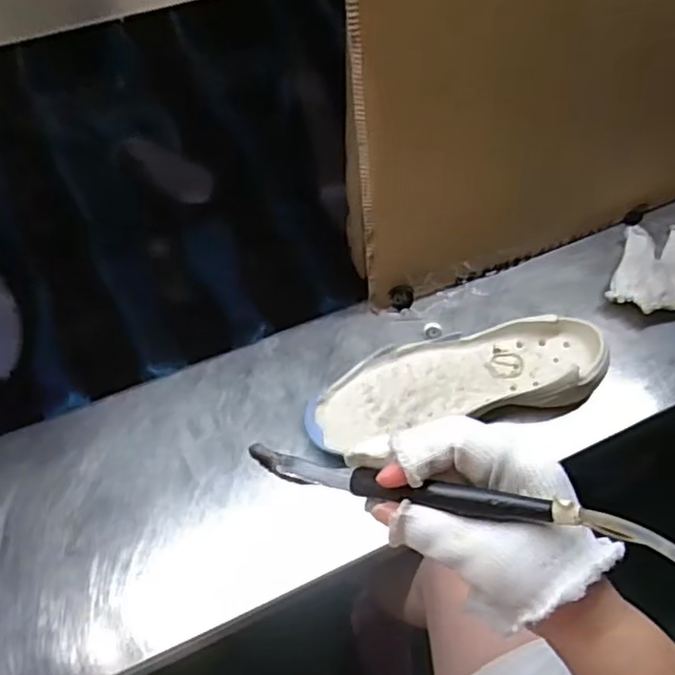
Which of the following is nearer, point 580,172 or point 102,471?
point 102,471

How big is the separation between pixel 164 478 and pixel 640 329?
0.483 metres

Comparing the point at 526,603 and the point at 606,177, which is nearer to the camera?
the point at 526,603

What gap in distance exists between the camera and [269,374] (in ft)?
2.186

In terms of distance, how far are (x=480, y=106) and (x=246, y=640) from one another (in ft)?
2.265

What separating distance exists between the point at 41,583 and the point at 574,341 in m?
0.508

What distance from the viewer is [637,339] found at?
0.676 meters

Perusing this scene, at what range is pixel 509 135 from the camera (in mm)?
659

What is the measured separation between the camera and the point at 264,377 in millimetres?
664

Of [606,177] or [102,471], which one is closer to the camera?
[102,471]

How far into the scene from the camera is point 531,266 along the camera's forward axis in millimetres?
724

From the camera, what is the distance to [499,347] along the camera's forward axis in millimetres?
650

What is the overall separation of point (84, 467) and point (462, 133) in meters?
0.448

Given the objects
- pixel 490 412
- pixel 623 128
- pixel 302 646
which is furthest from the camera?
pixel 302 646

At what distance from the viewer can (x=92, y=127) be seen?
0.916 m

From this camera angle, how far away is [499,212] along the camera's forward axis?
2.280 ft

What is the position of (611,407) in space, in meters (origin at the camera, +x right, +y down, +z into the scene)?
(0.265, 0.067, 0.628)

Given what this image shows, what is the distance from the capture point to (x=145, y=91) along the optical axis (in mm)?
954

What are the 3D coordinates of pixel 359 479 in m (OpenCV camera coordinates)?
(0.012, 0.071, 0.337)

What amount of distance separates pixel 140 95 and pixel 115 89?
0.031m

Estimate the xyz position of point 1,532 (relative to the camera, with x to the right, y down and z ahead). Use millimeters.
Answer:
(-271, 164, 593)

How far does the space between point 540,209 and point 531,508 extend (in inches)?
19.11

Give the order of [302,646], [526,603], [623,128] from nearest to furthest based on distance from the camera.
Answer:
[526,603] < [623,128] < [302,646]
